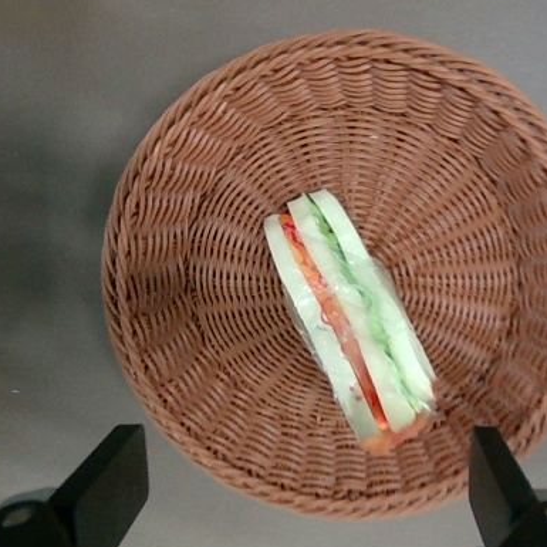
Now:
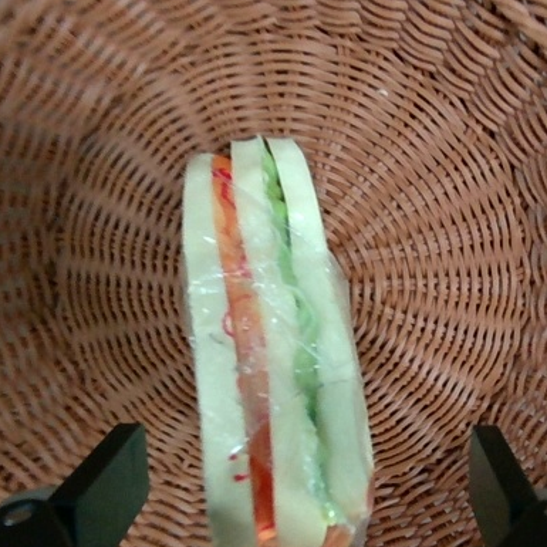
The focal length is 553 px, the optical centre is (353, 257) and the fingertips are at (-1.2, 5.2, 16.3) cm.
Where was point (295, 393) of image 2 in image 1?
[375, 345]
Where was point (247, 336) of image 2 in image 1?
[338, 320]
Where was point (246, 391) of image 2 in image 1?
[347, 351]
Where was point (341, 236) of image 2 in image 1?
[375, 240]
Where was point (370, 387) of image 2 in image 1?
[420, 330]
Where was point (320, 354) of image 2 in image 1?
[383, 319]
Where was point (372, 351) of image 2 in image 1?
[418, 308]
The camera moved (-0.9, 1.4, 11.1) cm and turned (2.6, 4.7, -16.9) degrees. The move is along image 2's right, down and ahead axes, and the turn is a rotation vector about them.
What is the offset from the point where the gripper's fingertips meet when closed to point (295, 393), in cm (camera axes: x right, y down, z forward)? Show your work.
Same point in image 1: (375, 345)
Lens distortion: small
Without the rotation = (375, 345) rotated by (-2.6, -4.7, 16.9) degrees = (300, 367)
Parallax in y = 367 − 393 = -26 px
Pixels from centre = 367 − 257 = 110 px
Depth = (focal length × move down − pixels from centre × move ahead) ÷ parallax = (553 × 1.4 − 110 × 11.1) ÷ (-26) = (774.2 − 1221) ÷ (-26) = -446.8 ÷ (-26) = 17.2 cm
Right of the camera = (x − centre x) × depth ÷ focal length = (295 − 353) × 17.2 ÷ 553 = -1.8 cm
Down from the camera = (y − centre y) × depth ÷ focal length = (393 − 257) × 17.2 ÷ 553 = 4.2 cm
From the fingertips = (right, down, depth) − fingertips = (-1.8, 4.2, 17.2) − (-1.2, 5.2, 16.3) = (-0.6, -1.0, 0.9) cm
Between the fingers? maybe
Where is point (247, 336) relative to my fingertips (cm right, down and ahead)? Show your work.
Same point in image 1: (338, 320)
Lens distortion: small
Without the rotation = (338, 320) rotated by (-2.6, -4.7, 16.9) degrees = (271, 332)
Parallax in x = 271 − 247 = 24 px
Pixels from centre = 271 − 353 = -82 px
Depth = (focal length × move right − pixels from centre × move ahead) ÷ parallax = (553 × (-0.9) − (-82) × 11.1) ÷ 24 = (-497.7 − (-910.2)) ÷ 24 = 412.5 ÷ 24 = 17.2 cm
Right of the camera = (x − centre x) × depth ÷ focal length = (247 − 353) × 17.2 ÷ 553 = -3.3 cm
Down from the camera = (y − centre y) × depth ÷ focal length = (336 − 257) × 17.2 ÷ 553 = 2.5 cm
From the fingertips = (right, down, depth) − fingertips = (-3.3, 2.5, 17.2) − (-1.2, 5.2, 16.3) = (-2.1, -2.7, 0.9) cm
Between the fingers? no
